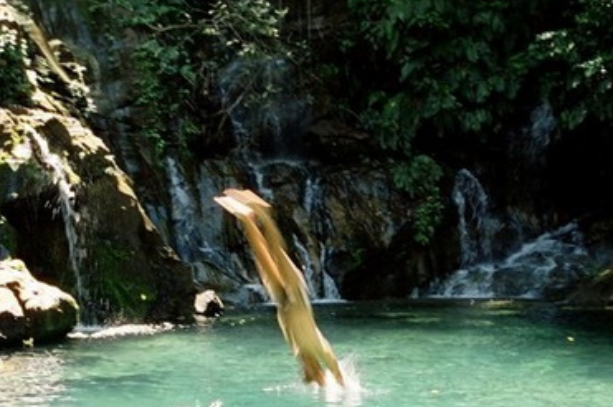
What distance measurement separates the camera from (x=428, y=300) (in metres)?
17.0

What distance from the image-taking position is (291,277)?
7.18m

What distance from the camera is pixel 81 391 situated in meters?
7.50

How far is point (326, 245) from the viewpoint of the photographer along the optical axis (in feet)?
59.7

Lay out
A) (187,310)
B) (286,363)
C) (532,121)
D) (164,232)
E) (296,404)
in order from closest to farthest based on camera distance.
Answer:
(296,404) < (286,363) < (187,310) < (164,232) < (532,121)

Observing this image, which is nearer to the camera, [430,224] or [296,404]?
[296,404]

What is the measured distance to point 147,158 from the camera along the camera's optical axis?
1691 centimetres

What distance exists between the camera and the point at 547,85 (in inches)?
731

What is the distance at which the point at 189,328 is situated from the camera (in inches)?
486

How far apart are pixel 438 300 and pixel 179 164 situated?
5810 mm

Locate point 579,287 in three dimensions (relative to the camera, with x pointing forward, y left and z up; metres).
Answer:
(15.70, -4.76, -1.48)

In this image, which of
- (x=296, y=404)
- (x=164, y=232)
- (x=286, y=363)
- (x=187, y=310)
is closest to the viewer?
(x=296, y=404)

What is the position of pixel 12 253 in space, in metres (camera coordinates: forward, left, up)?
(11.67, 4.10, -0.70)

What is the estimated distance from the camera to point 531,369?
8.74 meters

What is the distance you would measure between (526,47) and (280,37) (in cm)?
553

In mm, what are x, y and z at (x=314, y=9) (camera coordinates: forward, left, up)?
(21820, -176, 4851)

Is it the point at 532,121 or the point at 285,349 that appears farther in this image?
the point at 532,121

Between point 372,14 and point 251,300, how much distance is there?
7.73 m

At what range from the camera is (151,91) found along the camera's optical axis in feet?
56.7

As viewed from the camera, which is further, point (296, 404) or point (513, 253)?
point (513, 253)

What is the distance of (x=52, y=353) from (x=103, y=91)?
835 centimetres

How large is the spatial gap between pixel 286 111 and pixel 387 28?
288 cm

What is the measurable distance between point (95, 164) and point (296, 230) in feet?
19.0
